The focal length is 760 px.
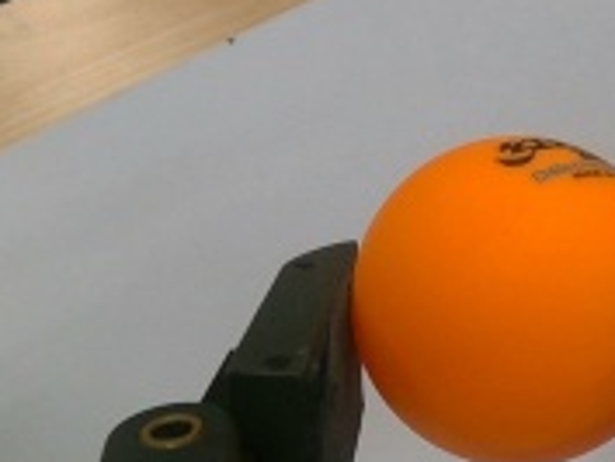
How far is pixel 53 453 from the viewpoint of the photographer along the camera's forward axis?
25.5 cm

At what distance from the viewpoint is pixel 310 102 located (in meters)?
0.337

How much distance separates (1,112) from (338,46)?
0.498ft

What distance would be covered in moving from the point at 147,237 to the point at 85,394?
64 mm

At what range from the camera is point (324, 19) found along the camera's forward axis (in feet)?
1.199

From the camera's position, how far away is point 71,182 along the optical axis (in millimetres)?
316

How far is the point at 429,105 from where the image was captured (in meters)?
0.335

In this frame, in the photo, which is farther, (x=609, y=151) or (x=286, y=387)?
(x=609, y=151)

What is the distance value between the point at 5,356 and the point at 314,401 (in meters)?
0.227

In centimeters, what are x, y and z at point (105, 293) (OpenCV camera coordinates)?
(-7.1, 2.3, 28.7)

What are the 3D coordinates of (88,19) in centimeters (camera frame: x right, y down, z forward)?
(-10.3, -10.2, 39.8)

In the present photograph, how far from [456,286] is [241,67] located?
0.280m

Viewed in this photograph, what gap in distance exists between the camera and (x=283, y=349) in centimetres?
8.0

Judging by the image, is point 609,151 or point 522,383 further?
point 609,151

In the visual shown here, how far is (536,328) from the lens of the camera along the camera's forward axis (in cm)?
7.9

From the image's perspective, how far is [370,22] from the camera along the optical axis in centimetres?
36.5

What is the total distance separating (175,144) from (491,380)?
0.852 feet

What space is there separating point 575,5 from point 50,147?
0.253 meters

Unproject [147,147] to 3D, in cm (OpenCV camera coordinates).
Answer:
(-6.3, -3.3, 32.5)

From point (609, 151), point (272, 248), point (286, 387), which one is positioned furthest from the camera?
point (609, 151)

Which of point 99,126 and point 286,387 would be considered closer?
point 286,387

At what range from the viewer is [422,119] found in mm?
330

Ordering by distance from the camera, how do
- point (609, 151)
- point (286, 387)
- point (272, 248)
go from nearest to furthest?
point (286, 387)
point (272, 248)
point (609, 151)
